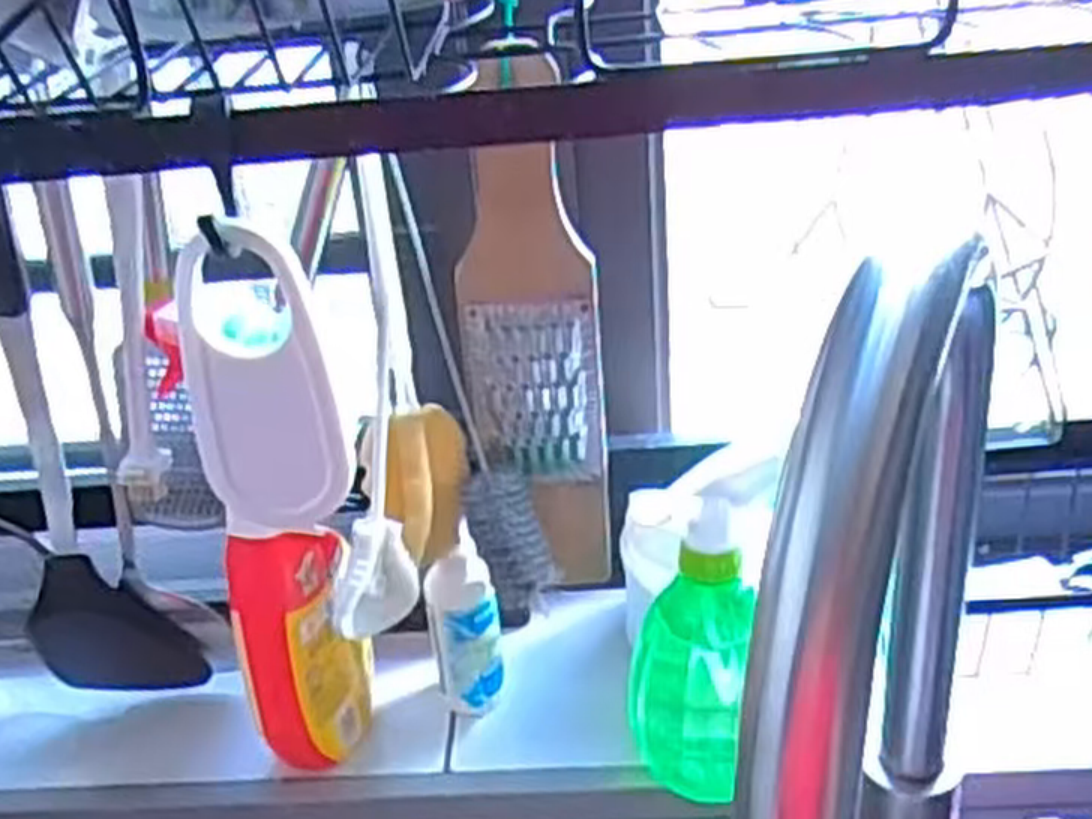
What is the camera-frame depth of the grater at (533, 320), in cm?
58.4
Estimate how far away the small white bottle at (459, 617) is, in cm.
66.5
